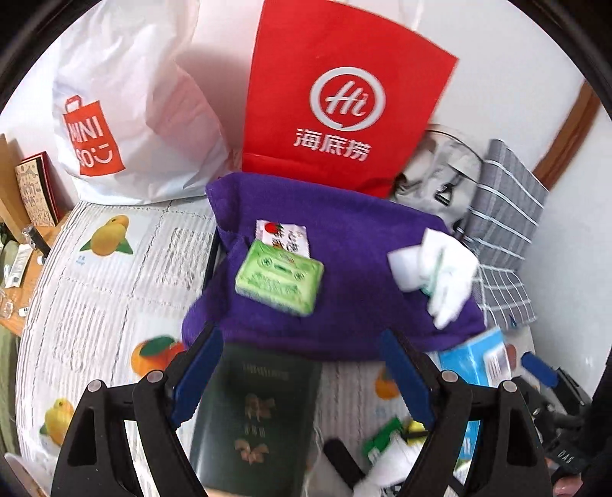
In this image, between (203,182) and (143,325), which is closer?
(143,325)

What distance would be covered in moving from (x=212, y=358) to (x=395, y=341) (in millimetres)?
81

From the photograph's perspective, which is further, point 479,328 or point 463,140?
point 463,140

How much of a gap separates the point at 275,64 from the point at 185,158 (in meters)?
0.145

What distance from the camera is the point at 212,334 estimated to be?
3.92 inches

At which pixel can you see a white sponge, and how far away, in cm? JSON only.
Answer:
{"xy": [401, 263], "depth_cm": 26.4}

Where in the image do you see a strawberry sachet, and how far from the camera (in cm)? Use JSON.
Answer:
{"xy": [283, 233], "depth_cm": 27.2}

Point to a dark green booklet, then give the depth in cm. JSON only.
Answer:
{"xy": [260, 413], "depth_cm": 12.8}

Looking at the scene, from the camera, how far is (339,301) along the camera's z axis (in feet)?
0.826

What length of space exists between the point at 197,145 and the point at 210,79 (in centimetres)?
15.1

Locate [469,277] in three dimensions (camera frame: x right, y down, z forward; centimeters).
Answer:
(20.2, 1.5, 23.2)

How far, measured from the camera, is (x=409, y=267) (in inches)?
10.16

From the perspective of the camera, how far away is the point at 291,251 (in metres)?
0.259

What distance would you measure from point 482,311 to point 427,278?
0.116 meters

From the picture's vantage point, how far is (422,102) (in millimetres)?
206

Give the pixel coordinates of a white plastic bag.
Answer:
[114, 114]

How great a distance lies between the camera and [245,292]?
0.211m

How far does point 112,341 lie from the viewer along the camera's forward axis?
0.554ft

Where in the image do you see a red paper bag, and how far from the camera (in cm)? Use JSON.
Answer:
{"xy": [344, 107], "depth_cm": 22.1}

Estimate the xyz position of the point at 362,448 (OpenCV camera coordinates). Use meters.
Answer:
(0.060, 0.180, 0.174)

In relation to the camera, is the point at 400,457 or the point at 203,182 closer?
the point at 400,457

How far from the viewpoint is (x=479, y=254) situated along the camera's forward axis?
0.318m

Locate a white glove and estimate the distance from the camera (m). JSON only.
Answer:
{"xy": [451, 283], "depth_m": 0.245}
